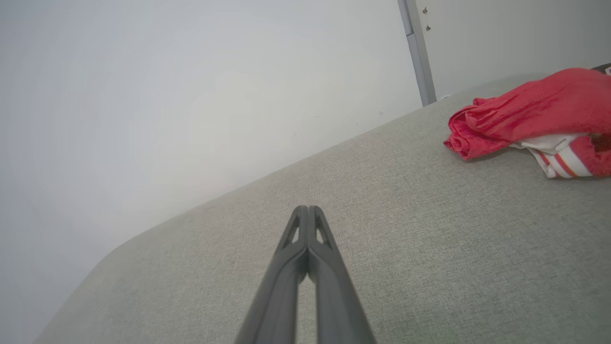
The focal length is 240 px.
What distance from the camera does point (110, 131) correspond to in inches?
24.98

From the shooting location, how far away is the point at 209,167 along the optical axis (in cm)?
69.2

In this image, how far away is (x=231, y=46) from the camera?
1.745 feet

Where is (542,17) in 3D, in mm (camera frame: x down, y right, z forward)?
(-365, 562, 513)

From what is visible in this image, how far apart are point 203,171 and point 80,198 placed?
450 millimetres

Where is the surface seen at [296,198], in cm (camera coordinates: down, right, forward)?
(3.9, -1.1, 34.2)

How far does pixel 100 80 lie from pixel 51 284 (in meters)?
0.975

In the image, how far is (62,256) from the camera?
0.894m

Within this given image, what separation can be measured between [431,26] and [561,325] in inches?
24.52

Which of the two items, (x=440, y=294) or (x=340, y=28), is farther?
(x=340, y=28)

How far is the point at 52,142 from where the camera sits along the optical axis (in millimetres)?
649

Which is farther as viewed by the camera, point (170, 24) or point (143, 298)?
point (170, 24)

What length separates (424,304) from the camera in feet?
0.556

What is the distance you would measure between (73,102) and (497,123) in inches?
34.73

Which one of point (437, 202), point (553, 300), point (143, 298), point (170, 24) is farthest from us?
point (170, 24)

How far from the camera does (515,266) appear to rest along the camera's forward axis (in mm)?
159

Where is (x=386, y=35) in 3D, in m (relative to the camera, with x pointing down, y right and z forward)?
(-0.308, 0.186, 0.523)

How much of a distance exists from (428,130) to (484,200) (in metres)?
0.159

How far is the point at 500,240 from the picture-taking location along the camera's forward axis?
0.176 m

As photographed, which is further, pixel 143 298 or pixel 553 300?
pixel 143 298

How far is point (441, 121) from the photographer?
34.5 cm

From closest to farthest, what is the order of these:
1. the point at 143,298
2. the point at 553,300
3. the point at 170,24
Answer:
the point at 553,300 → the point at 143,298 → the point at 170,24

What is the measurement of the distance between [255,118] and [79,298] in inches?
21.68
